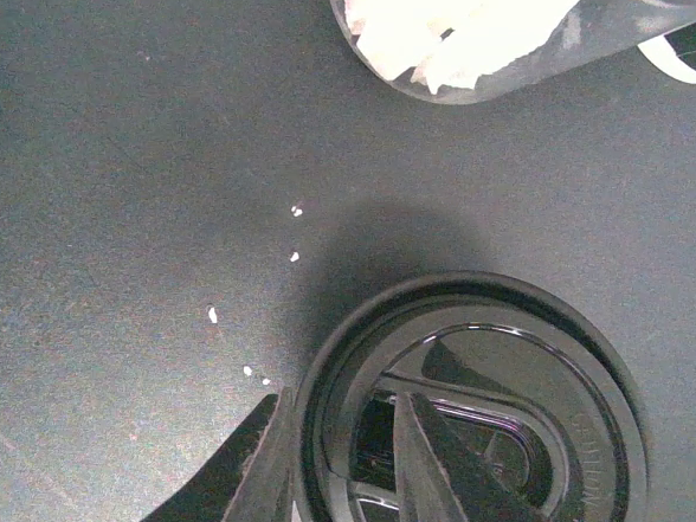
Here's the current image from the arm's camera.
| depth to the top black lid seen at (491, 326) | 11 centimetres |
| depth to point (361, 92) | 14 centimetres |
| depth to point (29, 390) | 13 centimetres |
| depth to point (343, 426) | 11 centimetres |
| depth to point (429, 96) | 14 centimetres |
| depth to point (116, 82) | 13 centimetres |
